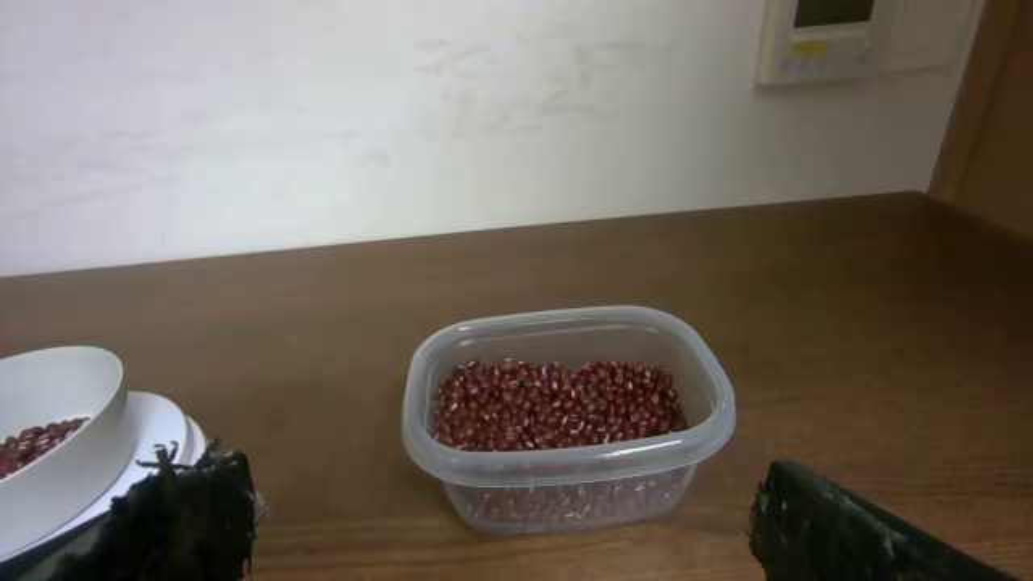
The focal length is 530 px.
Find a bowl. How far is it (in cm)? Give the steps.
Position in the image: (533, 491)
Opposite edges: (402, 437), (733, 401)
Apparent span = √((733 - 402)² + (437 - 401)²) = 333 px
Real span ≈ 15.4 cm
Distance = focal length · real span / apparent span = 530 · 15.4 / 333 = 24.5 cm
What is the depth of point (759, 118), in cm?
59.4
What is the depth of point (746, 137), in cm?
60.4
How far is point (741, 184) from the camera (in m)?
0.632
